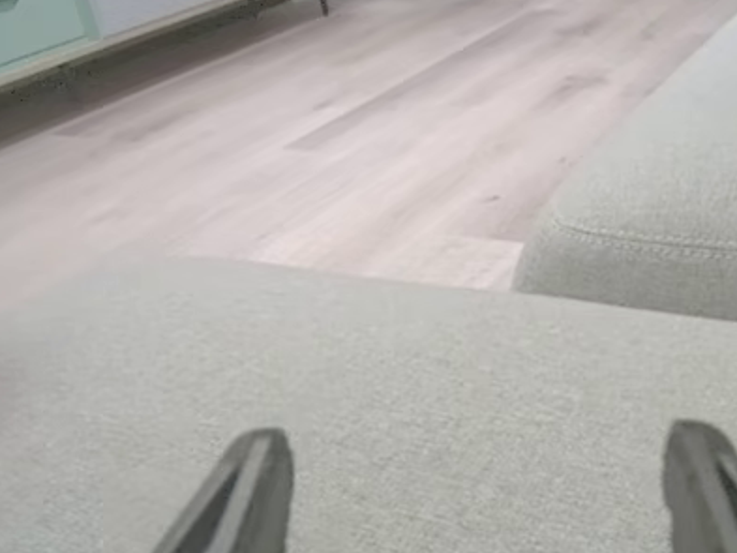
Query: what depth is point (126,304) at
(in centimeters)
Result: Its depth is about 52.8 centimeters.
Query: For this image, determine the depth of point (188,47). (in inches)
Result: Close to 123.3 inches.
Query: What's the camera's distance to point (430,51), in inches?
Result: The depth is 102.5 inches.
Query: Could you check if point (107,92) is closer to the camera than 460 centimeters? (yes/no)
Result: yes
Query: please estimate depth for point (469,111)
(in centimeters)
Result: Roughly 202.6 centimeters.
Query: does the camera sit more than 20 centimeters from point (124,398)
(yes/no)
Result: yes
